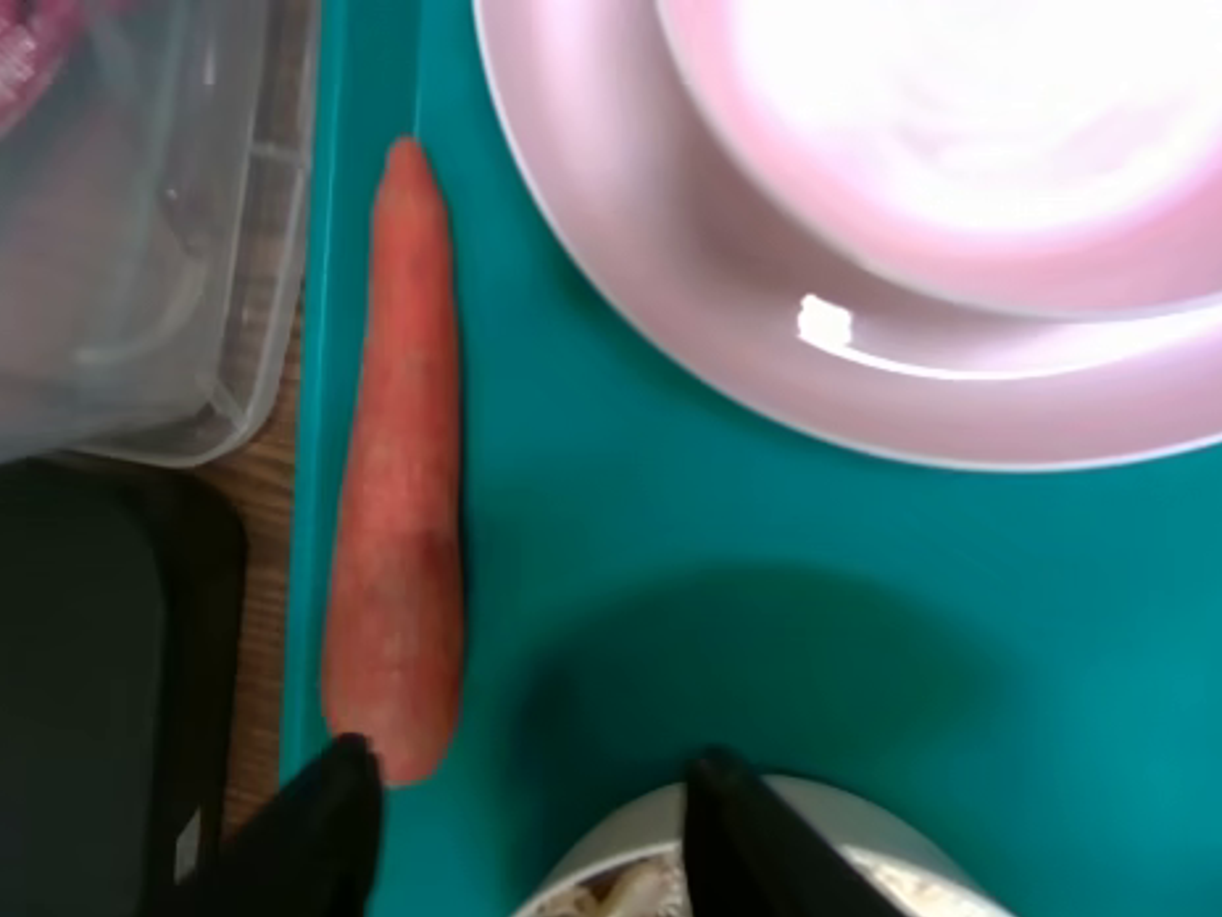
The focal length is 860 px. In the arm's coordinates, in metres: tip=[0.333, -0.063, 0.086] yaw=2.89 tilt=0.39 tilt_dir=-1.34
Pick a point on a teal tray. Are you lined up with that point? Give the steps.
Teal tray: pixel (1038, 654)
Going straight down, the gripper lands at: (609, 592)
Gap right in the image ≈ 0.085 m
Gap up in the image ≈ -0.007 m
Image right, in the arm's axes = (cos(yaw), sin(yaw)) = (cos(2.89), sin(2.89)) = (-0.969, 0.249)
Image up, in the arm's axes = (-sin(yaw), cos(yaw)) = (-0.249, -0.969)
Move = gap right × image right + gap up × image up = 0.085 × (-0.969, 0.249) + (-0.007) × (-0.249, -0.969) = (-0.081, 0.028) m
Goal = tip + move = (0.333, -0.063) + (-0.081, 0.028) = (0.252, -0.035) m
Distance to move = √((-0.081)² + 0.028²) = 0.086 m
Lined up (within 0.02 m)? 0.086 ≥ 0.02, so no
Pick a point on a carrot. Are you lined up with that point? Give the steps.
Carrot: pixel (393, 602)
Going straight down, the gripper lands at: (609, 592)
Gap right in the image ≈ -0.039 m
Gap up in the image ≈ 0.002 m
Image right, in the arm's axes = (cos(yaw), sin(yaw)) = (cos(2.89), sin(2.89)) = (-0.969, 0.249)
Image up, in the arm's axes = (-sin(yaw), cos(yaw)) = (-0.249, -0.969)
Move = gap right × image right + gap up × image up = -0.039 × (-0.969, 0.249) + 0.002 × (-0.249, -0.969) = (0.037, -0.012) m
Goal = tip + move = (0.333, -0.063) + (0.037, -0.012) = (0.370, -0.075) m
Distance to move = √(0.037² + (-0.012)²) = 0.039 m
Lined up (within 0.02 m)? 0.039 ≥ 0.02, so no
